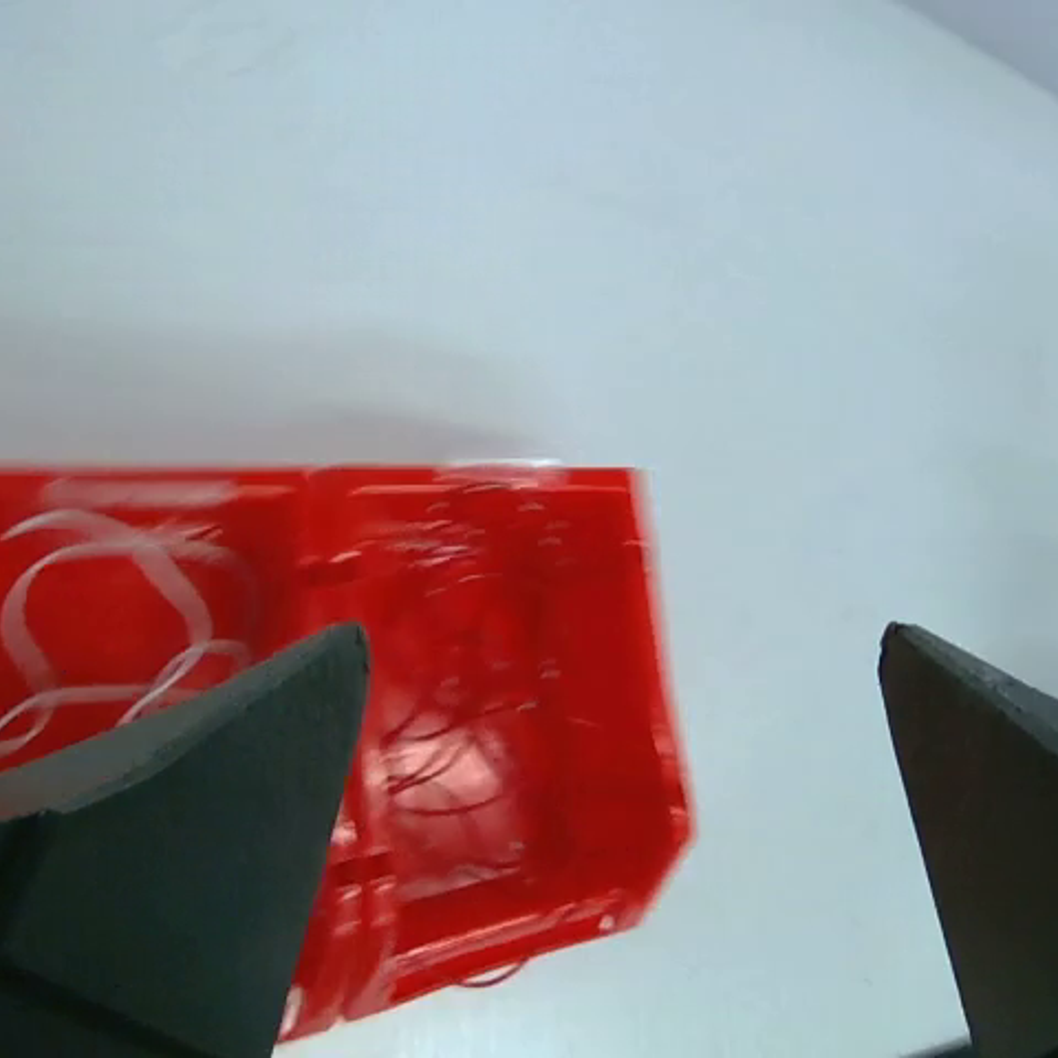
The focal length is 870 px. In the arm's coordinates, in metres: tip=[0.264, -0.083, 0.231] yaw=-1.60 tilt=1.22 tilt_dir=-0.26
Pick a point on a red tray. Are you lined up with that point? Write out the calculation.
Red tray: at (516, 821)
Spot straight below the gripper: (317, 718)
Error right in the image ≈ 0.082 m
Error up in the image ≈ -0.040 m
Image right, in the arm's axes = (cos(yaw), sin(yaw)) = (cos(-1.60), sin(-1.60)) = (-0.029, -1.000)
Image up, in the arm's axes = (-sin(yaw), cos(yaw)) = (1.000, -0.029)
Move = error right × image right + error up × image up = 0.082 × (-0.029, -1.000) + (-0.040) × (1.000, -0.029) = (-0.042, -0.081) m
Target = tip + move = (0.264, -0.083) + (-0.042, -0.081) = (0.222, -0.164) m
Length of the move = √((-0.042)² + (-0.081)²) = 0.091 m
Lined up (within 0.02 m)? 0.091 ≥ 0.02, so no
